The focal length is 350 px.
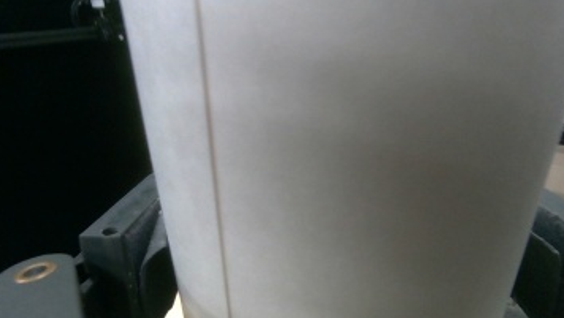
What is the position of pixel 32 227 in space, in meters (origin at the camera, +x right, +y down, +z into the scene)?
(-0.631, 0.173, 0.899)

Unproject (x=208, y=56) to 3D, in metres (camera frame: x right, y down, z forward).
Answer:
(-0.009, -0.013, 0.043)

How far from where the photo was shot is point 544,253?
0.220 feet

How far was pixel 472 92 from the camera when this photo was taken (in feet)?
0.131

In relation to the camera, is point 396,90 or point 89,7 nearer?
point 396,90

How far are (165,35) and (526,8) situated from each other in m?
0.044

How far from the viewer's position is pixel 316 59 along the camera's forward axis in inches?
1.57

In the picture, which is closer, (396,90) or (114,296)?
(396,90)

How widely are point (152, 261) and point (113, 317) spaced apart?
0.013m

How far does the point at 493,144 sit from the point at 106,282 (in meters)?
0.070

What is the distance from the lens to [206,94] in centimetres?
4.5

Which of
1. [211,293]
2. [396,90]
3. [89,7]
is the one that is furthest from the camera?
[89,7]

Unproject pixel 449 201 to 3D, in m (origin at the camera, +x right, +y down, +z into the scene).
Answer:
(0.023, 0.006, 0.045)

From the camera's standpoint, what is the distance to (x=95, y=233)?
6.6 centimetres

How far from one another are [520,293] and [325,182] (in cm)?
6.2

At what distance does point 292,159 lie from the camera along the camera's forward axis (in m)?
0.045

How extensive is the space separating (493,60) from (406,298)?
36mm

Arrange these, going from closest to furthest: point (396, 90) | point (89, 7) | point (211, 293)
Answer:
point (396, 90), point (211, 293), point (89, 7)

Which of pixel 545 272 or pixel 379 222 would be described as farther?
pixel 545 272

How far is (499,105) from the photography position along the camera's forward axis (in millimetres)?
41

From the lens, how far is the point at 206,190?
0.170ft

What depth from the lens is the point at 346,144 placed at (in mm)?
43

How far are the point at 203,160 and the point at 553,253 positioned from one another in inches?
2.71
